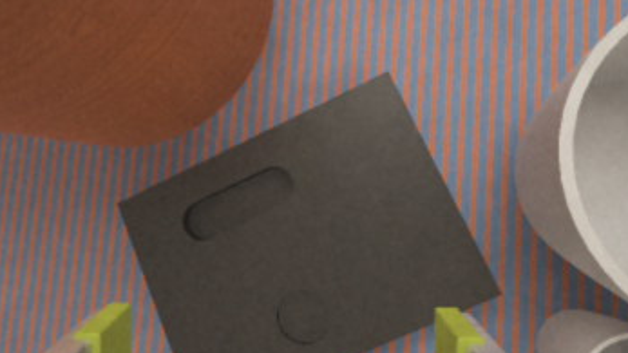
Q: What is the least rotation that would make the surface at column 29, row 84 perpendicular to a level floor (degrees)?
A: 2 deg
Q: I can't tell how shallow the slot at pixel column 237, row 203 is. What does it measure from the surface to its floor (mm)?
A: 10 mm
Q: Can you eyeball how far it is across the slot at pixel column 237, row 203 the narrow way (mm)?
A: 25 mm
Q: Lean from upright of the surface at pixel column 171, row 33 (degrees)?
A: 2 deg
